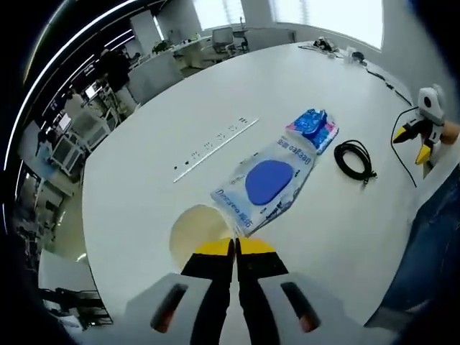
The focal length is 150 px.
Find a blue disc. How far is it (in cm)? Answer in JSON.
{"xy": [264, 184], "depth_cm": 29.0}
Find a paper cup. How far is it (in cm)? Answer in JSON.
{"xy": [194, 228], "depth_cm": 13.3}
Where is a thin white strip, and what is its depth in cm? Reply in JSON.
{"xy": [216, 149], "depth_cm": 37.9}
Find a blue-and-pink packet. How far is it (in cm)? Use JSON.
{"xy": [314, 129], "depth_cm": 32.4}
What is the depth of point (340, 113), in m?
0.38
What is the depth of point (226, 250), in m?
0.09
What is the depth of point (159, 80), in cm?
108.2
